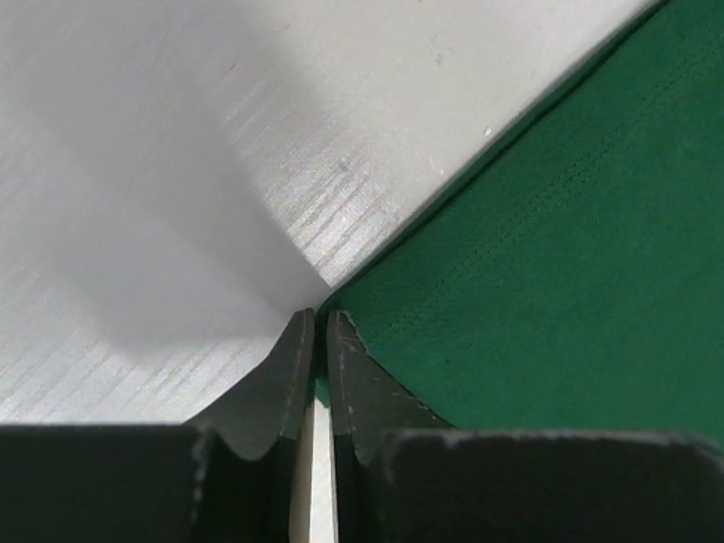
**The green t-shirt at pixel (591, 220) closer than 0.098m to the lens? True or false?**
false

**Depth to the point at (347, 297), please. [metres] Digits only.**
0.148

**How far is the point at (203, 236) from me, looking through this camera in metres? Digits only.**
0.129

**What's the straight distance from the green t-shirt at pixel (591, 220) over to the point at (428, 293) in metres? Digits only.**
0.049

